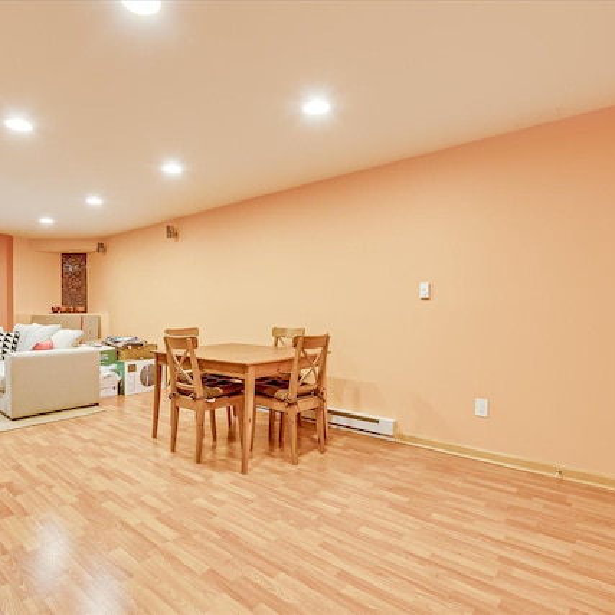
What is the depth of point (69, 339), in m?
5.20
